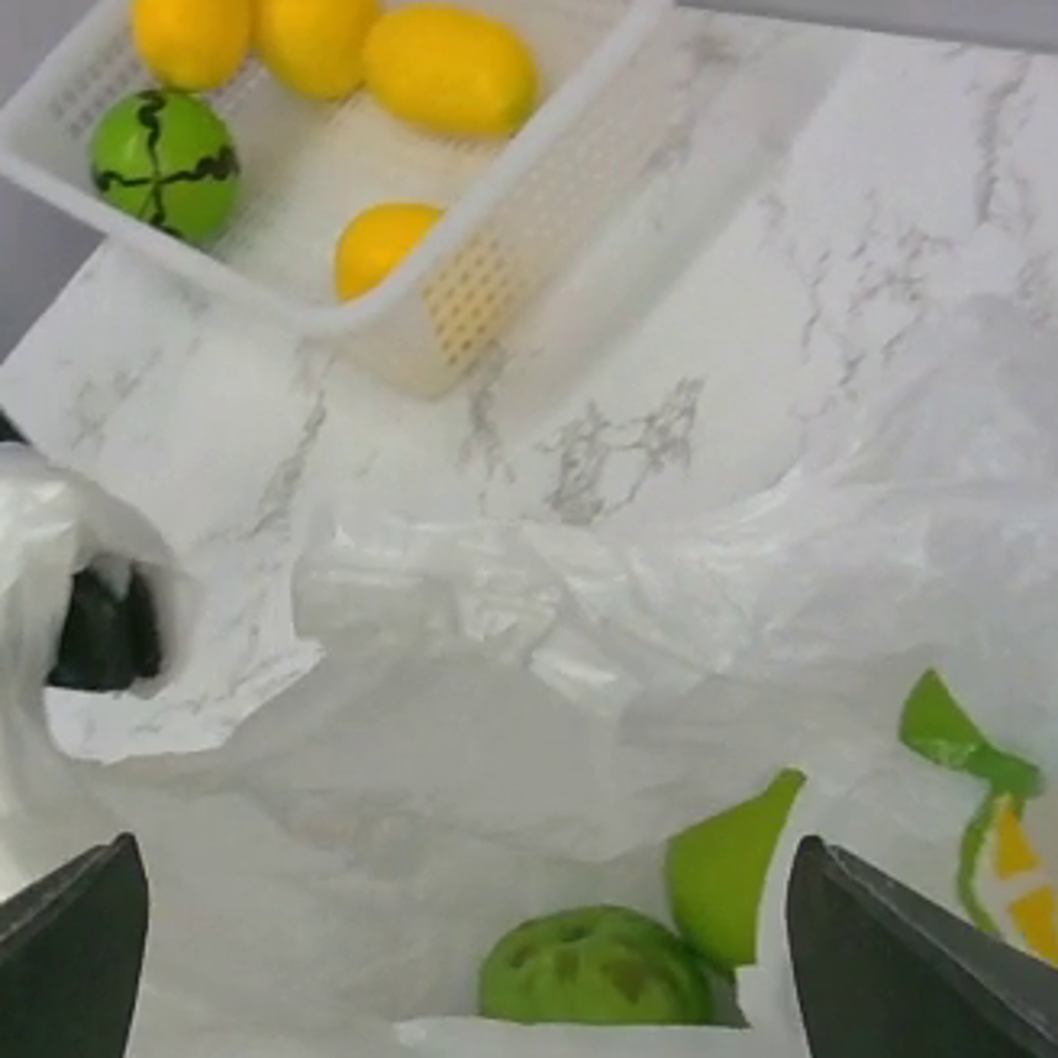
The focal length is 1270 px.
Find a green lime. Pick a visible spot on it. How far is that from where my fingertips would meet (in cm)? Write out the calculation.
Where the fingertips would meet: at (461, 879), depth ≈ 14.9 cm
Green lime: at (166, 166), depth ≈ 68.0 cm
Ahead = object depth - fingertip depth = 68.0 - 14.9 = 53.1 cm
Right of the fingertips ≈ -16.7 cm
Down from the fingertips ≈ -31.2 cm
Distance = √(ahead² + right² + down²) = √(53.1² + (-16.7)² + (-31.2)²) = 63.8 cm
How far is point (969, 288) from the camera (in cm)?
54.2
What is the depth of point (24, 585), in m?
0.16
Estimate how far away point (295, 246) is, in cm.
71.1
